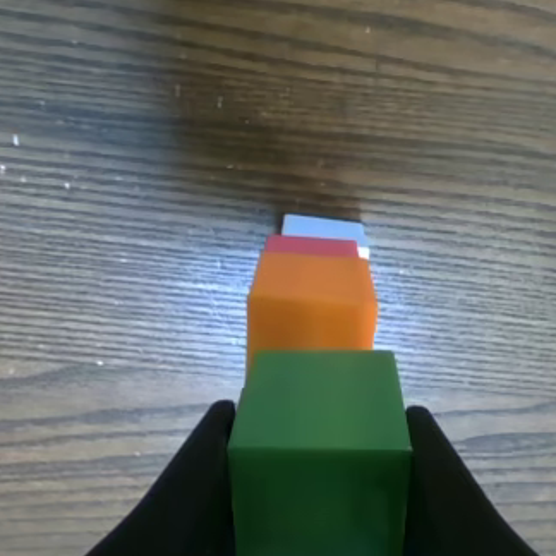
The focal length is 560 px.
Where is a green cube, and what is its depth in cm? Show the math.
Position in the image: (321, 440)
Opposite edges: (229, 459), (410, 459)
Size in the image = 410 - 229 = 181 px
Physical size ≈ 2.6 cm
Distance from the camera = focal length * physical size / size in the image = 560 * 2.6 / 181 = 8.0 cm
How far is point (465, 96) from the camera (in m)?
0.17
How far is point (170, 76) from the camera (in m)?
0.17
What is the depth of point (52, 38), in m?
0.17
